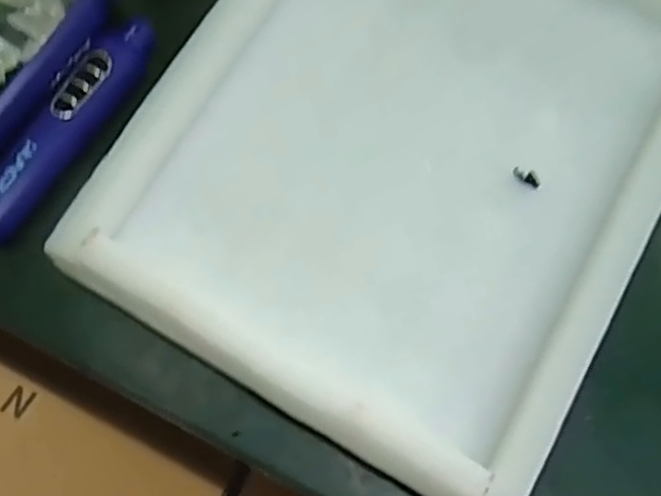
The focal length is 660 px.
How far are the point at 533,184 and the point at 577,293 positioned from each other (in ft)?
0.232

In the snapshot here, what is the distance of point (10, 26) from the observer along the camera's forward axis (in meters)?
0.428

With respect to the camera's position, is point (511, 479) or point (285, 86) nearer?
point (511, 479)

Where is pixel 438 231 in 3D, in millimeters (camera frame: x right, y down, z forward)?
(62, -8, 401)

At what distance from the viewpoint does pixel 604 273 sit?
0.372m

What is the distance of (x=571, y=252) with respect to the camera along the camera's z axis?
0.386 metres

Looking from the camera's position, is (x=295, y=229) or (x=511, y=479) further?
(x=295, y=229)

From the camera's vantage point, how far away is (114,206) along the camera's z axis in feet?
1.200

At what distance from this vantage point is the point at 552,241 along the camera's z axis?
390 millimetres

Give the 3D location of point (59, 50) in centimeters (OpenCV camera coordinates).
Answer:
(-17.0, -12.2, 40.6)

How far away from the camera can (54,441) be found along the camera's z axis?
541mm

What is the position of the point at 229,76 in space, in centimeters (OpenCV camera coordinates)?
(-6.4, -10.4, 40.9)

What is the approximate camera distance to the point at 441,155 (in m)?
0.413

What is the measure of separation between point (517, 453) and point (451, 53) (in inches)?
9.57

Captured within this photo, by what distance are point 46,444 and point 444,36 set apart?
1.471 feet

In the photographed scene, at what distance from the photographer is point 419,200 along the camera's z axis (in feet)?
1.339

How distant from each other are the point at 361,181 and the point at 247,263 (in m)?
0.086

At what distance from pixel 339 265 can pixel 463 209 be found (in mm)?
82

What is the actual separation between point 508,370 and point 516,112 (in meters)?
0.159

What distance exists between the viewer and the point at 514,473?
32.3 centimetres
